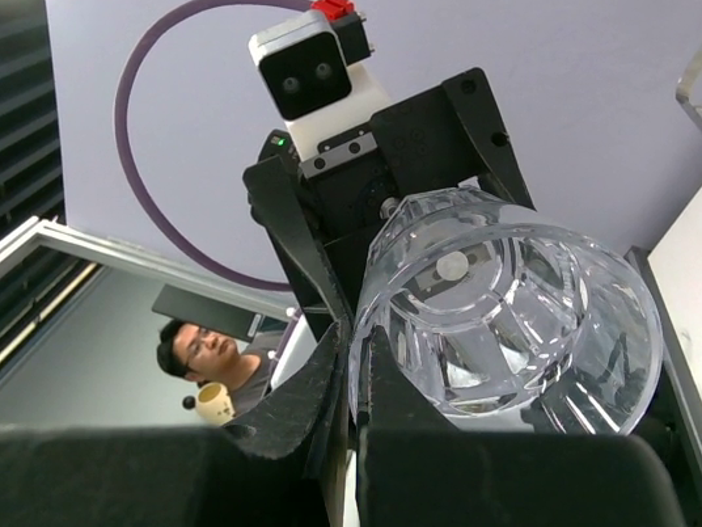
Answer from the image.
In terms of distance to the camera, between the surface at (181, 190) and the surface at (225, 51) the larger belongs to the surface at (181, 190).
The camera sees the surface at (92, 8) at a depth of 0.668m.
Judging by eye, the surface at (600, 213) is 0.686m from the camera.
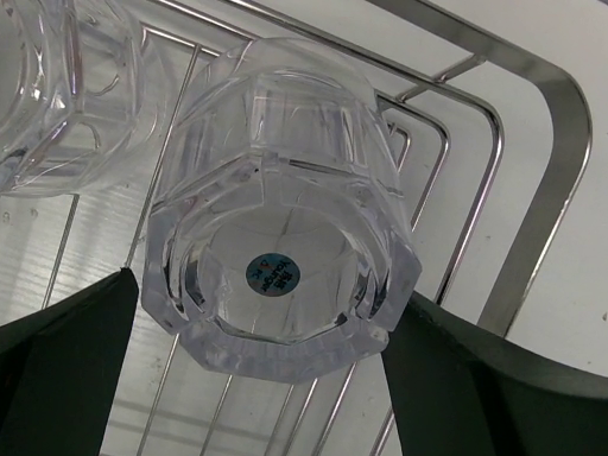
In terms of distance to the camera, between the surface at (487, 49) and the surface at (182, 1) the larger belongs to the surface at (182, 1).
The camera sees the surface at (280, 272) at a depth of 0.113m.
Judging by eye, the surface at (10, 46) is 0.099m from the camera.
